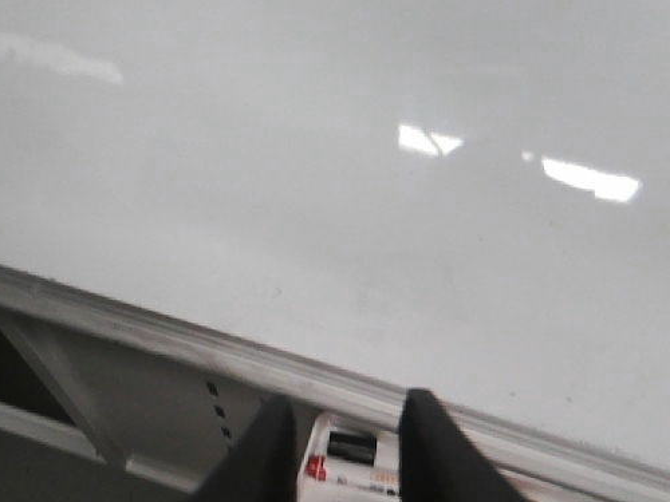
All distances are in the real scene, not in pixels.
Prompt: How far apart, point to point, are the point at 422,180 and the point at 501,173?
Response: 30 mm

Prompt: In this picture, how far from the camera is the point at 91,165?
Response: 286 mm

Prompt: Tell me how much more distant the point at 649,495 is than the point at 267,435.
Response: 159 mm

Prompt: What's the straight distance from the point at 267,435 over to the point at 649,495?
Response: 219 mm

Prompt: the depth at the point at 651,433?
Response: 254 mm

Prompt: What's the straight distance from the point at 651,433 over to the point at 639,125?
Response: 119 mm

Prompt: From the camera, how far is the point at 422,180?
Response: 255 mm

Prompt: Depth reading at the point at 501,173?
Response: 248 mm

